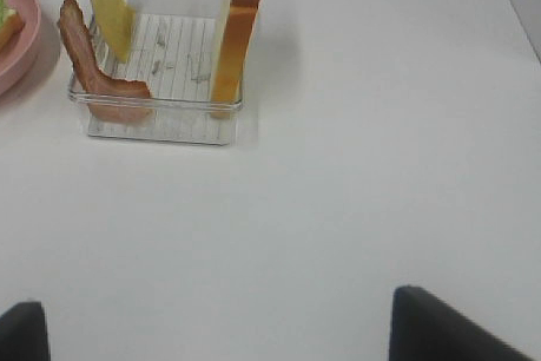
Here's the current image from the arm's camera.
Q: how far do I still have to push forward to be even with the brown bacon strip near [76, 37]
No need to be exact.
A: approximately 0.35m
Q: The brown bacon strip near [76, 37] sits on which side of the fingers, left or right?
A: left
